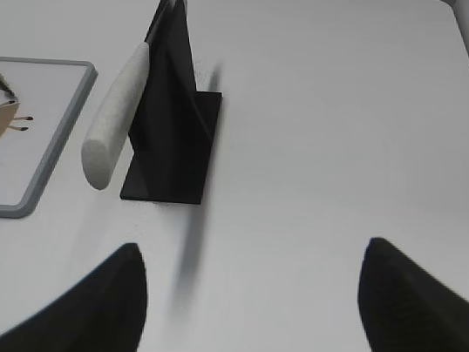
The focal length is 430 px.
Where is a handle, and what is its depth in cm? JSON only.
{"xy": [118, 101], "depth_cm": 28.5}
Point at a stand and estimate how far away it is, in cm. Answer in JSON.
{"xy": [175, 125], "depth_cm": 40.6}
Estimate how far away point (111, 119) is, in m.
0.27
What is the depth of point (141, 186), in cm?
42.0
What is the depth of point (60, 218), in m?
0.40
